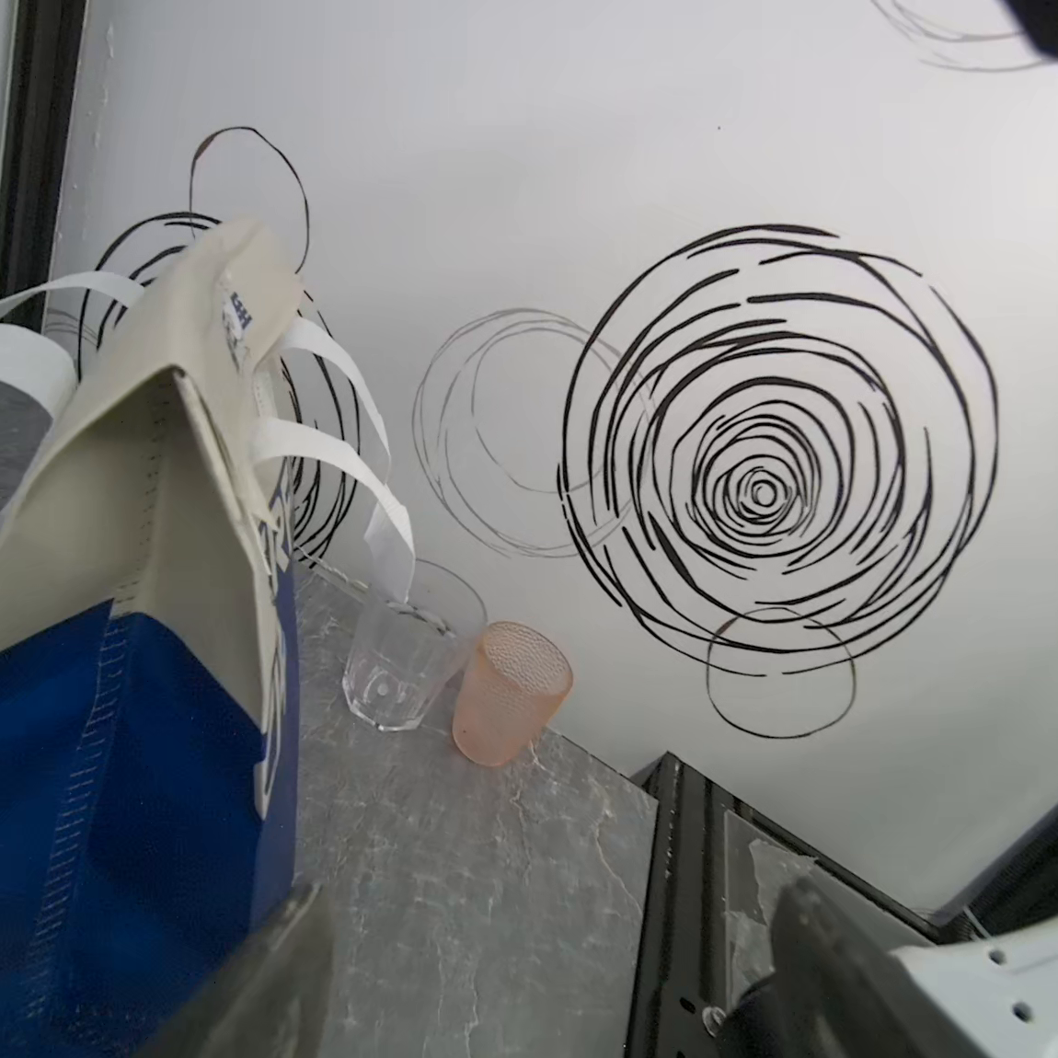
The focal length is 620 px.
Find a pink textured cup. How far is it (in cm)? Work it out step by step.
Location: (512, 707)
Endpoints: (462, 679), (554, 714)
Size in the image = sqrt((554 - 462)^2 + (714 - 679)^2) = 98 px
Physical size ≈ 6.7 cm
Depth = focal length * physical size / size in the image = 620 * 6.7 / 98 = 42.4 cm
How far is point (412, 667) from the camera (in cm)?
41.2
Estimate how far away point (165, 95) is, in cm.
51.2
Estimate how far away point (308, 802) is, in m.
0.361
